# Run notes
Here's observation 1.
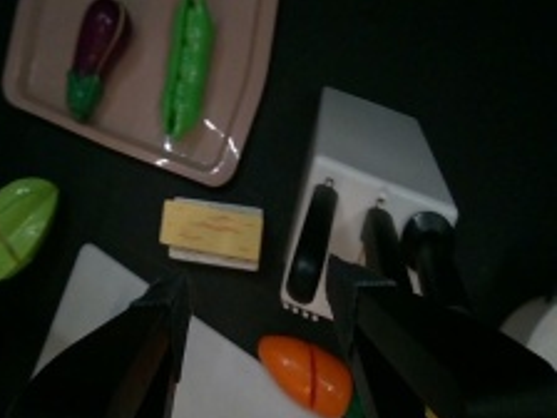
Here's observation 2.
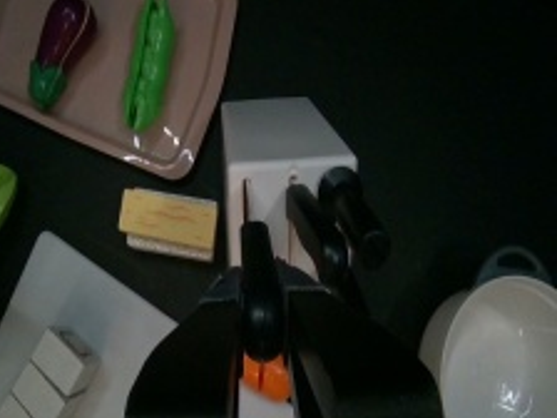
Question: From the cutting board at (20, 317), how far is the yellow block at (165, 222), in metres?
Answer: Best guess: 0.145 m.

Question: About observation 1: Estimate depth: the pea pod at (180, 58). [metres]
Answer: I'd estimate 0.311 m.

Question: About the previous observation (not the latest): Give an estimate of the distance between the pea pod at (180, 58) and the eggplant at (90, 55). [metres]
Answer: It comes to 0.074 m.

